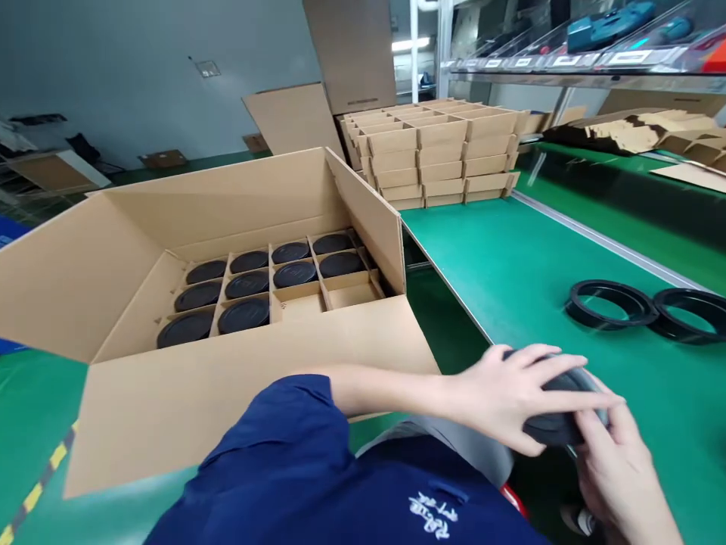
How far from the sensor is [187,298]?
688 mm

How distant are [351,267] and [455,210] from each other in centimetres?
44.2

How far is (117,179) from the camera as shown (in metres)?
5.319

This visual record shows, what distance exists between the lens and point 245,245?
833 mm

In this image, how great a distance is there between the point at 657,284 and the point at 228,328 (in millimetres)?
916

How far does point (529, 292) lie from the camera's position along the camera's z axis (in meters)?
0.496

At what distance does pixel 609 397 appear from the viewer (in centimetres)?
23.0

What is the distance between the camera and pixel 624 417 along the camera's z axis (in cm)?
22.2

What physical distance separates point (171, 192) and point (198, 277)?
12.66 inches

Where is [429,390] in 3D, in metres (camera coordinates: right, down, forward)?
(0.075, 0.173, 0.266)

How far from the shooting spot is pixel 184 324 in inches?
24.08

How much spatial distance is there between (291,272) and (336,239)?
206 millimetres

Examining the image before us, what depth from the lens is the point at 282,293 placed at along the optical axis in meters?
0.663

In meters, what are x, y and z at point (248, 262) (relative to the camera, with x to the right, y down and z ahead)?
(-0.356, -0.044, 0.789)

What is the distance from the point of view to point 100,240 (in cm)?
66.3

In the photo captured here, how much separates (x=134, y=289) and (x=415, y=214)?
891 millimetres

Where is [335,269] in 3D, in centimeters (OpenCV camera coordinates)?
(-7.7, -1.3, 70.0)

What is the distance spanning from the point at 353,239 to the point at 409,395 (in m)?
0.604
